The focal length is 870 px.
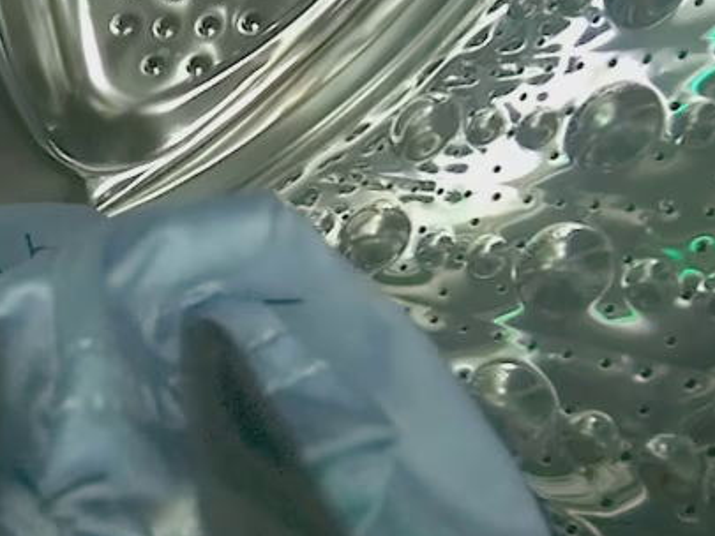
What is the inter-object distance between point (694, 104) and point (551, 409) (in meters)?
0.080

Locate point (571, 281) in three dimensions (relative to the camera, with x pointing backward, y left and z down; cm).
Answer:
(-24.4, -5.0, 0.3)

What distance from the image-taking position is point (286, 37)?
0.309 m

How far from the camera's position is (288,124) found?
31.3cm

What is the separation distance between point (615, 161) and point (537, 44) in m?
0.048

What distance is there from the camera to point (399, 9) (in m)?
0.311

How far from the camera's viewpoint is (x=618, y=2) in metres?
0.259

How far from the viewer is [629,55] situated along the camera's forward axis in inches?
9.96

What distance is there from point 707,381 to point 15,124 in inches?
8.29

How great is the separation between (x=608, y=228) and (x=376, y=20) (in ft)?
0.375

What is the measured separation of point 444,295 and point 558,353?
0.034 metres

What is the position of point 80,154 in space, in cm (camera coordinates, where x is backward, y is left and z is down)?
(-29.8, 9.6, -4.1)

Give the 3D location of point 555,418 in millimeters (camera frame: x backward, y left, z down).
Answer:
(-232, -44, 35)

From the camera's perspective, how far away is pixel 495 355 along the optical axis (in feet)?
0.799

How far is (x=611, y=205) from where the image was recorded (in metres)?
0.245

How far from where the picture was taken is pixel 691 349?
0.733 ft

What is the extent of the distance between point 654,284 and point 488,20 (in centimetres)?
10.4

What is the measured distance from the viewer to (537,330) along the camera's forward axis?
0.242 metres
